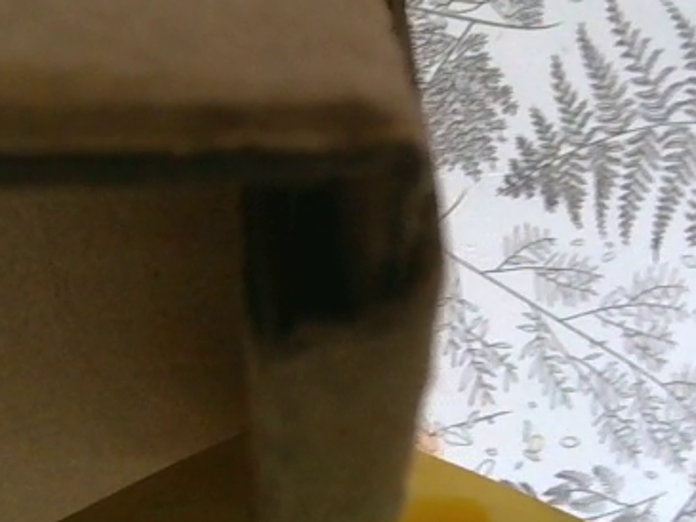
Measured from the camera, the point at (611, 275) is 11.2 inches away.
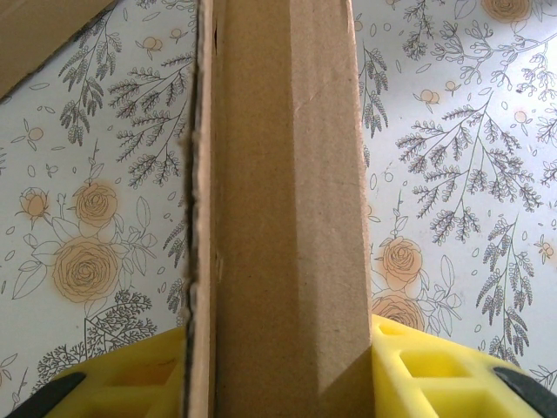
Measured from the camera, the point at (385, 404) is 2.6 inches away.
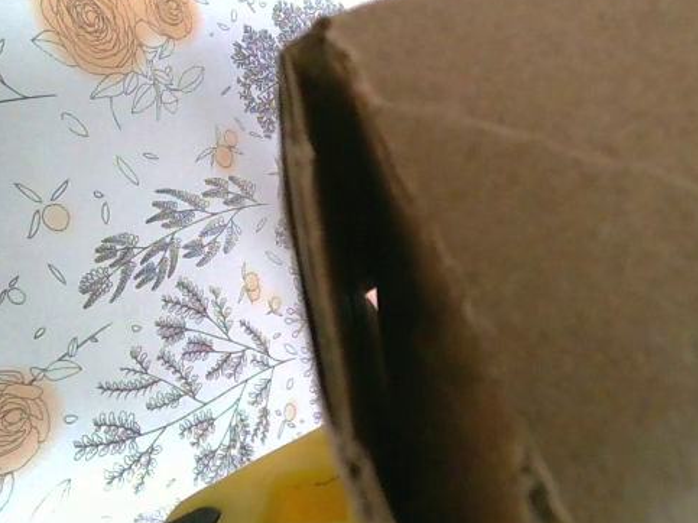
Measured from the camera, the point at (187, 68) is 9.9 inches away.
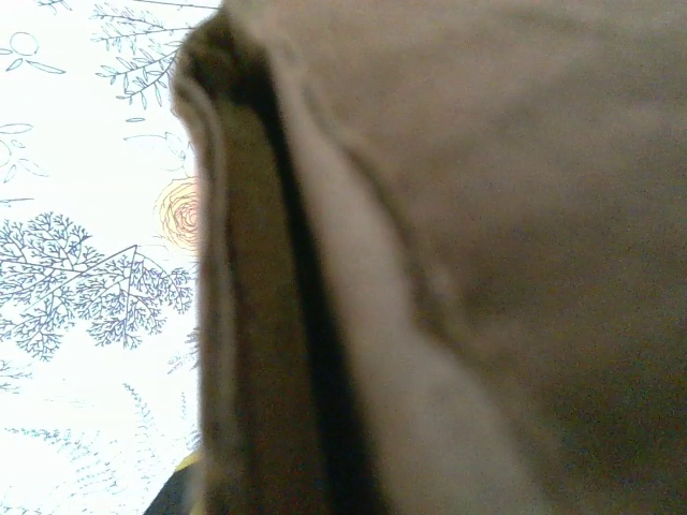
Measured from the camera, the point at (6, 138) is 6.0 inches away.
